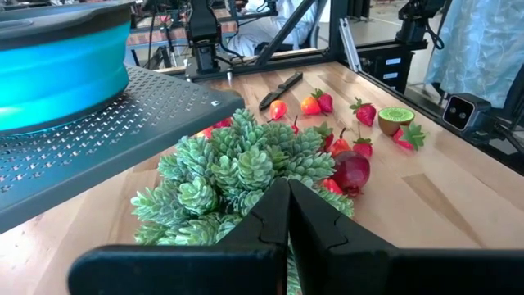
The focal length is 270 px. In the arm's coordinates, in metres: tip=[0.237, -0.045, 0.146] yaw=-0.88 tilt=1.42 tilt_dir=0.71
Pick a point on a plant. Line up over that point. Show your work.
Plant: pixel (221, 171)
Going straight down, the gripper lands: below the picture
Offset right in the picture ≈ -0.039 m
Offset up in the picture ≈ 0.052 m
Picture right, in the arm's axes = (cos(yaw), sin(yaw)) = (cos(-0.88), sin(-0.88)) = (0.637, -0.771)
Picture up, in the arm's axes = (-sin(yaw), cos(yaw)) = (0.771, 0.637)
Move = offset right × picture right + offset up × picture up = -0.039 × (0.637, -0.771) + 0.052 × (0.771, 0.637) = (0.015, 0.063) m
Target = tip + move = (0.237, -0.045) + (0.015, 0.063) = (0.252, 0.018) m
Distance to move = √(0.015² + 0.063²) = 0.065 m
Lined up before the move (within 0.02 m)? 0.065 ≥ 0.02, so no
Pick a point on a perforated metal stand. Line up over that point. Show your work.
Perforated metal stand: pixel (59, 160)
Going straight down, the gripper lands: below the picture
Offset right in the picture ≈ -0.159 m
Offset up in the picture ≈ 0.073 m
Picture right, in the arm's axes = (cos(yaw), sin(yaw)) = (cos(-0.88), sin(-0.88)) = (0.637, -0.771)
Picture up, in the arm's axes = (-sin(yaw), cos(yaw)) = (0.771, 0.637)
Move = offset right × picture right + offset up × picture up = -0.159 × (0.637, -0.771) + 0.073 × (0.771, 0.637) = (-0.045, 0.169) m
Target = tip + move = (0.237, -0.045) + (-0.045, 0.169) = (0.192, 0.124) m
Distance to move = √((-0.045)² + 0.169²) = 0.175 m
Lined up before the move (within 0.02 m)? 0.175 ≥ 0.02, so no
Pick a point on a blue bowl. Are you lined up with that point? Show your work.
Blue bowl: pixel (64, 74)
Going straight down, the gripper lands: below the picture
Offset right in the picture ≈ -0.160 m
Offset up in the picture ≈ 0.114 m
Picture right, in the arm's axes = (cos(yaw), sin(yaw)) = (cos(-0.88), sin(-0.88)) = (0.637, -0.771)
Picture up, in the arm's axes = (-sin(yaw), cos(yaw)) = (0.771, 0.637)
Move = offset right × picture right + offset up × picture up = -0.160 × (0.637, -0.771) + 0.114 × (0.771, 0.637) = (-0.014, 0.196) m
Target = tip + move = (0.237, -0.045) + (-0.014, 0.196) = (0.223, 0.151) m
Distance to move = √((-0.014)² + 0.196²) = 0.196 m
Lined up (within 0.02 m)? 0.196 ≥ 0.02, so no
